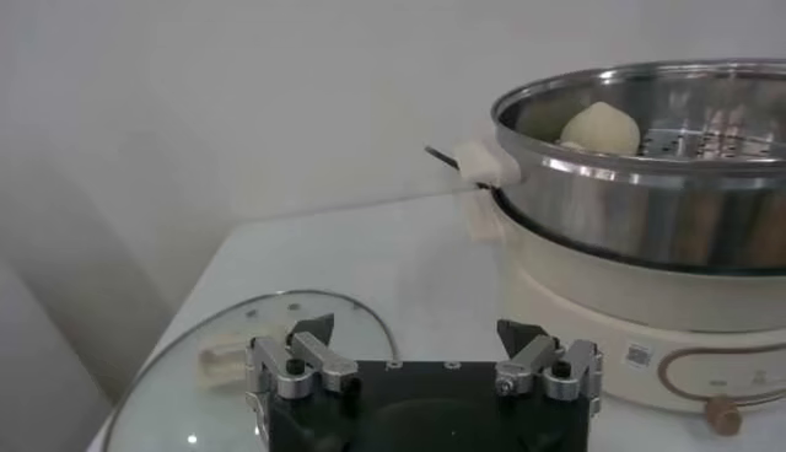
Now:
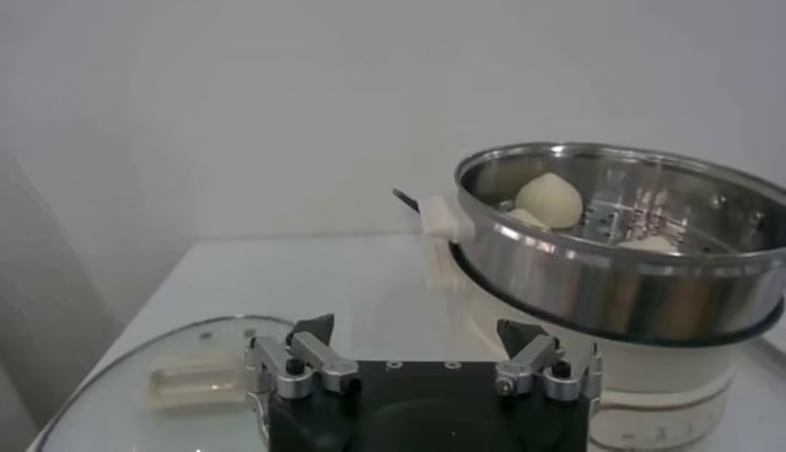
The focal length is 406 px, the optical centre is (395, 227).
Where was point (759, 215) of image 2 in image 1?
out of view
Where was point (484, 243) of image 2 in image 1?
[531, 182]
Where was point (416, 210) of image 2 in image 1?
[456, 167]
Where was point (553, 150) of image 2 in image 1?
[601, 77]
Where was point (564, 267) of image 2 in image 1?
[628, 195]
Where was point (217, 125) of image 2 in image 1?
[241, 103]
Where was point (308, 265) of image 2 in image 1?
[347, 236]
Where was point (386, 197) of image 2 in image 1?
[422, 157]
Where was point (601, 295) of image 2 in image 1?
[676, 223]
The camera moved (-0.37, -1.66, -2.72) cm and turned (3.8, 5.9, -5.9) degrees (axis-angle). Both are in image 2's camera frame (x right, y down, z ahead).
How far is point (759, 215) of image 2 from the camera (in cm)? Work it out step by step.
In image 1: out of view, so can't triangulate
Depth ≈ 36.6 cm
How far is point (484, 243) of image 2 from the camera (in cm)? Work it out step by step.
In image 1: (531, 182)
Lens distortion: small
Without the rotation = (531, 182) rotated by (-3.8, -5.9, 5.9) degrees = (488, 222)
Shift in y = 222 - 243 = -21 px
Pixels from centre = 222 - 227 = -5 px
Depth = (focal length × move down - pixels from centre × move ahead) / shift = (406 × (-1.66) - (-5) × (-2.72)) / (-21) = (-673.96 - 13.6) / (-21) = -687.56 / (-21) = 32.7 cm
